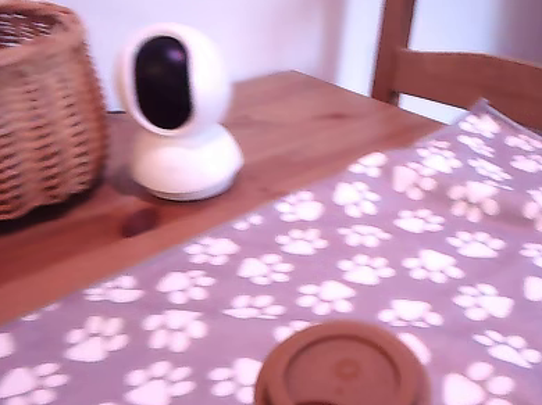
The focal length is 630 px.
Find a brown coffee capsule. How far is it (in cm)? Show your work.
Pixel: (342, 397)
Opposite edges: (255, 398), (430, 398)
Size in the image = 430 - 255 = 175 px
Actual size ≈ 3.0 cm
Distance from the camera = focal length · actual size / size in the image = 630 · 3.0 / 175 = 10.8 cm
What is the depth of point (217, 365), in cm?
31.3
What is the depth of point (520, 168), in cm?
49.5
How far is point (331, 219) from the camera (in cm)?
42.9
